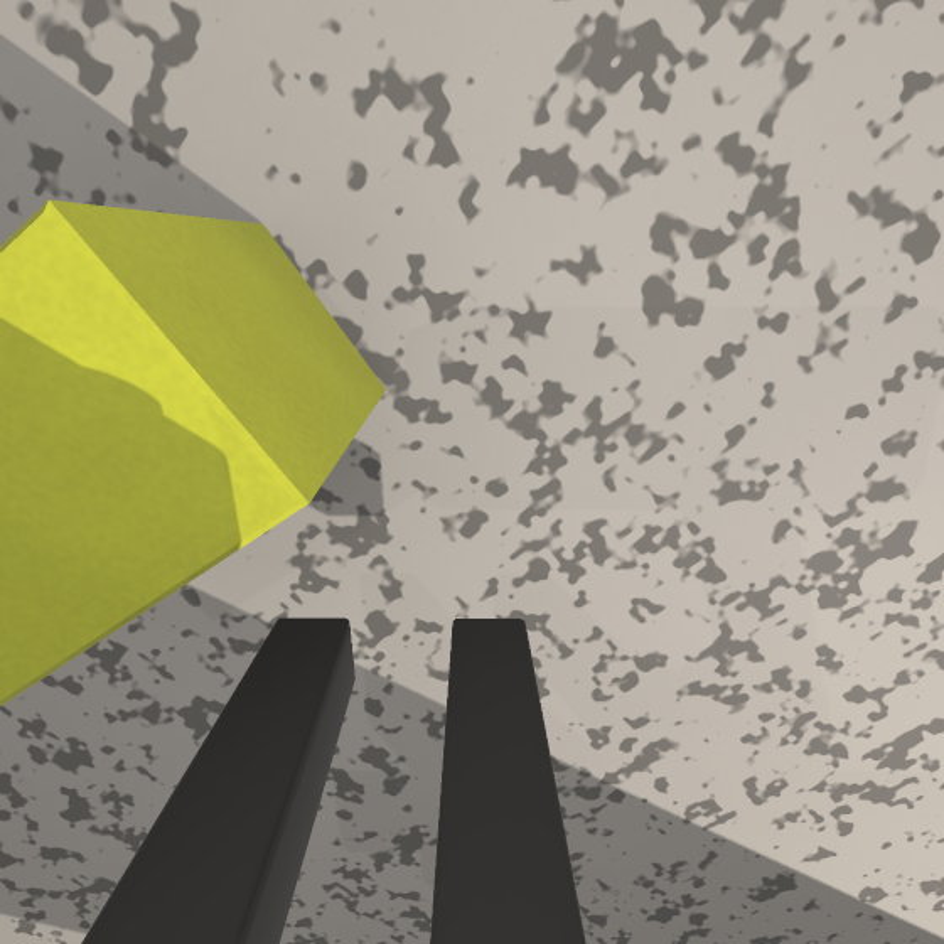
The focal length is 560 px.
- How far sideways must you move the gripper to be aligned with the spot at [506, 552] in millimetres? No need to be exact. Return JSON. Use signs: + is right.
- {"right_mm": 15}
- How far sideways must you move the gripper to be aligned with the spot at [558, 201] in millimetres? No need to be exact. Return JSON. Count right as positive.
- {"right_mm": 21}
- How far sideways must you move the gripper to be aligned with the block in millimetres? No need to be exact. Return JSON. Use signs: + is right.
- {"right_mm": -16}
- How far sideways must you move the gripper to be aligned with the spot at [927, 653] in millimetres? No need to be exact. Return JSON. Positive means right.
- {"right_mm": 92}
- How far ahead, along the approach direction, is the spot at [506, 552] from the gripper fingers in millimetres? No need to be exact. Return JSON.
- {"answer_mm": 23}
